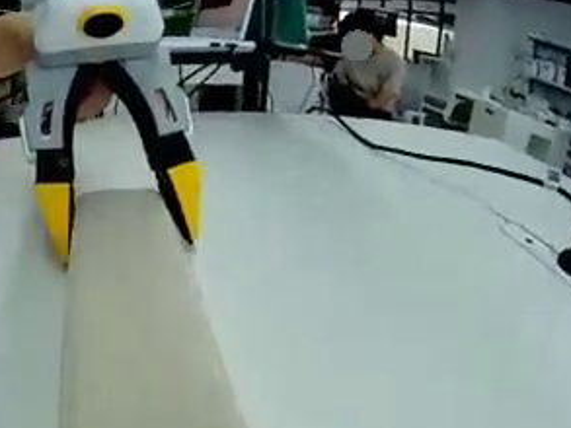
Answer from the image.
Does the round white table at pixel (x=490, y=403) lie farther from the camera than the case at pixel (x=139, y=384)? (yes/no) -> yes
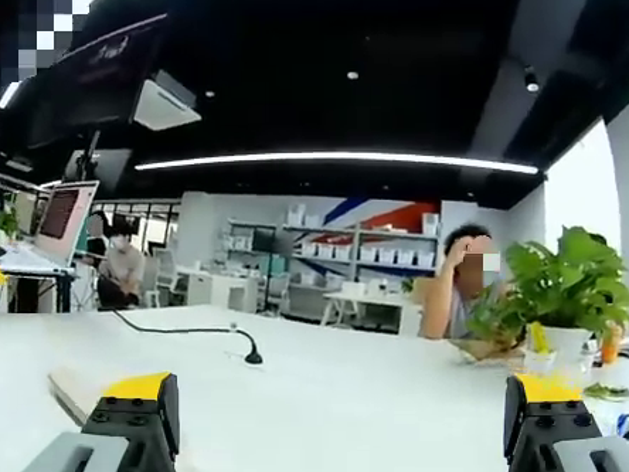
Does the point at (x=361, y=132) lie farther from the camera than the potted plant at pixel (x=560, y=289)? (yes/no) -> yes
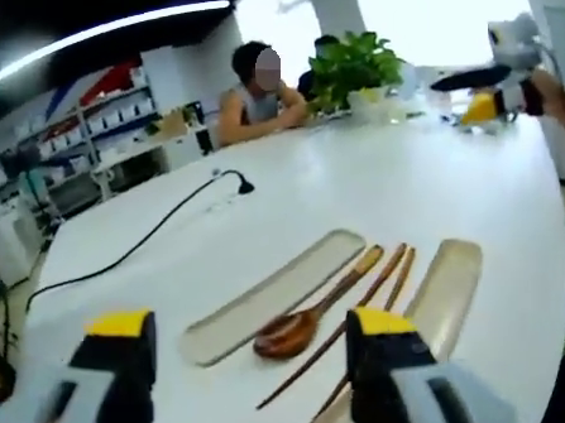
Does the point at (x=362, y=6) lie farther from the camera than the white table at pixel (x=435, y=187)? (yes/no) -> yes
